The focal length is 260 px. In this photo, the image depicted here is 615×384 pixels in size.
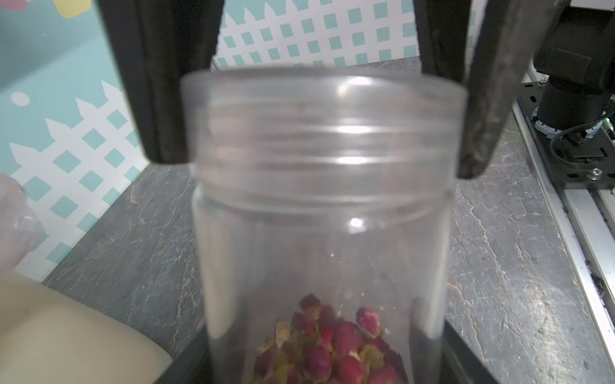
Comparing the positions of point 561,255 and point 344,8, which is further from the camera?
point 344,8

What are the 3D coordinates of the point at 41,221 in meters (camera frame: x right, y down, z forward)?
(-0.459, 0.045, 0.491)

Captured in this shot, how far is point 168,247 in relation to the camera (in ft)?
1.33

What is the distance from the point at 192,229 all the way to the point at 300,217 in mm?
403

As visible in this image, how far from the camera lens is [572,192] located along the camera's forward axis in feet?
0.86

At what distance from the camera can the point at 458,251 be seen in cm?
26.8

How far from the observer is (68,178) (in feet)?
1.70

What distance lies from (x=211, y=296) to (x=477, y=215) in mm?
309

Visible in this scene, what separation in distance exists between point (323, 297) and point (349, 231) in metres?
0.01

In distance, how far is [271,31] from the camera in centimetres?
65.4

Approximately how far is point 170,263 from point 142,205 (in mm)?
167

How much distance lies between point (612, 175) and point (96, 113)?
0.83m

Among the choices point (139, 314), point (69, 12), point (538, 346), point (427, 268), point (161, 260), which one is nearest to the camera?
point (427, 268)

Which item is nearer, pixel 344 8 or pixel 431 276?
pixel 431 276

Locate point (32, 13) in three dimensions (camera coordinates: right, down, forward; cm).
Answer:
(-46.7, -28.6, 45.5)

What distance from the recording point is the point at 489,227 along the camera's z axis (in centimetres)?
27.0

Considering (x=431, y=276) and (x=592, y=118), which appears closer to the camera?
(x=431, y=276)

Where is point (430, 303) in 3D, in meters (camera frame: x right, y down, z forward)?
(0.035, 0.030, 0.073)

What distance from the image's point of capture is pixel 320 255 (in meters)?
0.05

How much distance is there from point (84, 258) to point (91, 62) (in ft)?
1.19

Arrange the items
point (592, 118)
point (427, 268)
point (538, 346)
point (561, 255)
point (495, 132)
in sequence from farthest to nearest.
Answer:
point (592, 118), point (561, 255), point (538, 346), point (427, 268), point (495, 132)

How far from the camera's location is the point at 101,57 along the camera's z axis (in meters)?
0.55

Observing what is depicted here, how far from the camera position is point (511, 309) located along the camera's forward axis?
0.734 ft
